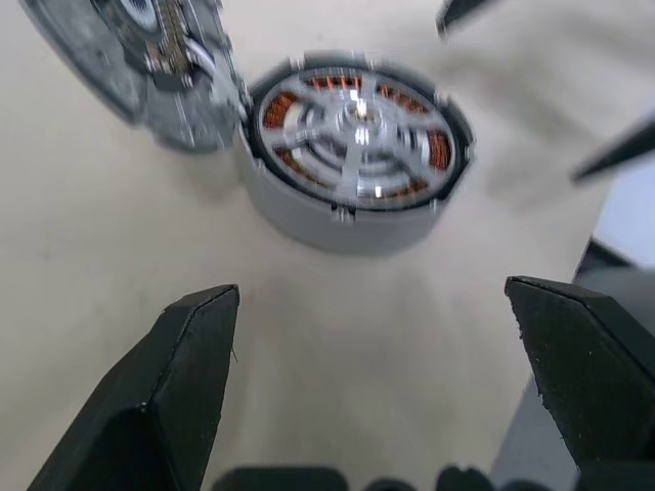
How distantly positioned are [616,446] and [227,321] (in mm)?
77

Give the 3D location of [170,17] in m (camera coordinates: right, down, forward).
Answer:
(-0.043, -0.064, 0.110)

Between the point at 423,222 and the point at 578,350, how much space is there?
0.07 metres

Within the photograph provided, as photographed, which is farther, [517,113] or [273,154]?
[517,113]

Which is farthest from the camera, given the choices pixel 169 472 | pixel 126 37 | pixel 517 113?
pixel 517 113

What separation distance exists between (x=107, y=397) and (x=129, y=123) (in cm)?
5.5

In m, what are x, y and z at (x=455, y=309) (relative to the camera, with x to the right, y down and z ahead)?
(0.044, 0.021, 0.140)

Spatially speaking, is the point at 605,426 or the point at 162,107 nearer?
the point at 605,426

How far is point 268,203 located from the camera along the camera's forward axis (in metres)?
0.14

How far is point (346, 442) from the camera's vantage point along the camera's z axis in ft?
0.36

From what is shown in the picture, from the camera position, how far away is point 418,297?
14.1 cm

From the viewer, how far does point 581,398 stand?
0.07m

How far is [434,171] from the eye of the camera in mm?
143

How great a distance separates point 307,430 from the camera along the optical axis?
111mm

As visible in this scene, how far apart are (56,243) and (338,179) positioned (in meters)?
0.09

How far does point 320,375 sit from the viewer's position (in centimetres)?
11.9

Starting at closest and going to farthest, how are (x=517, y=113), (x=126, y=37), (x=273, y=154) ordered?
(x=126, y=37) → (x=273, y=154) → (x=517, y=113)

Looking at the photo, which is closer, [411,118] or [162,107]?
[162,107]

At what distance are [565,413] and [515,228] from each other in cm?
10.1

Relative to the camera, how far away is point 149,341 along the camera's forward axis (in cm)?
7.0

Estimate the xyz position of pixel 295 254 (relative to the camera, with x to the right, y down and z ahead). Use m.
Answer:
(-0.011, 0.002, 0.143)

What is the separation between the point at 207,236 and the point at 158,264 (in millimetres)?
19

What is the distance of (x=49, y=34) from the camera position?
0.07m
